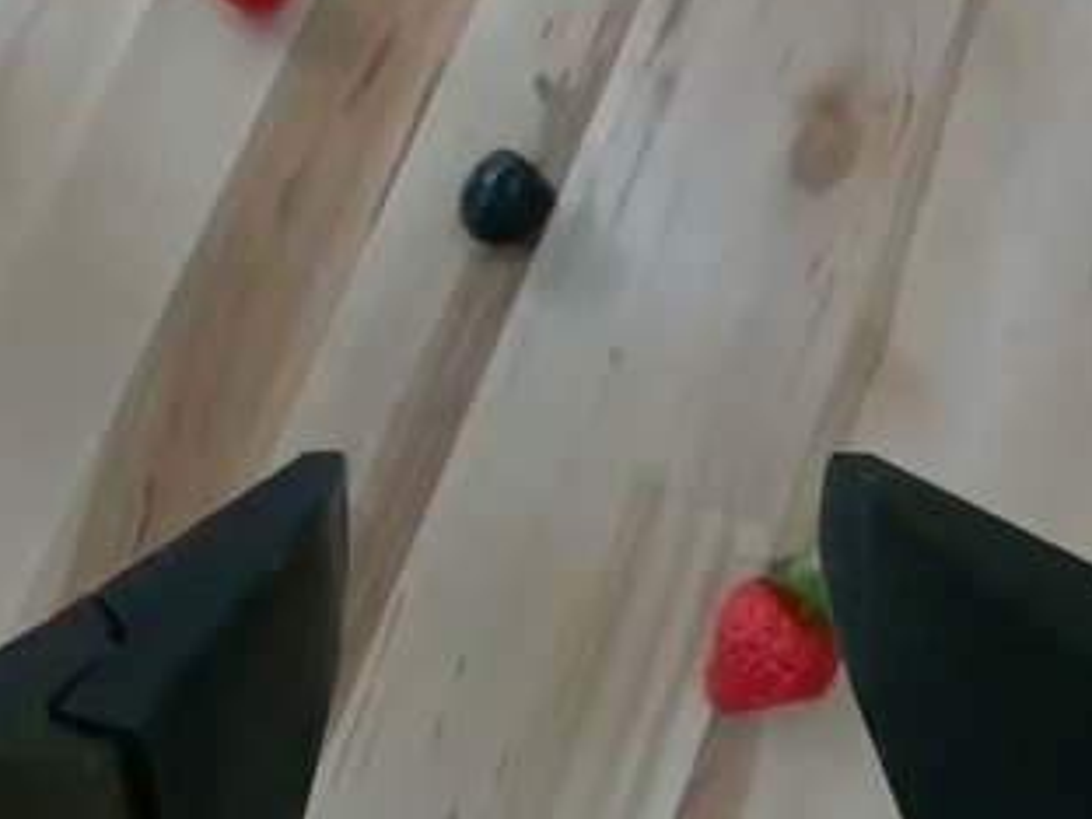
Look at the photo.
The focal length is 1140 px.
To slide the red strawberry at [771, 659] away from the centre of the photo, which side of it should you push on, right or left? left
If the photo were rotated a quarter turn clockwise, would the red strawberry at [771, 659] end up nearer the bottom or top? bottom
